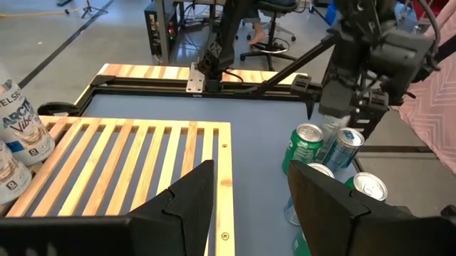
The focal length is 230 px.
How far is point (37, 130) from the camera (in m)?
0.30
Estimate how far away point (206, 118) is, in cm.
69.5
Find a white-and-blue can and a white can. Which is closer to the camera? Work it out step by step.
White-and-blue can: pixel (349, 141), depth ≈ 44.8 cm
White can: pixel (15, 173), depth ≈ 26.7 cm
Comparison: 26.7 < 44.8
Answer: white can
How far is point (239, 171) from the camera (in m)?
0.56
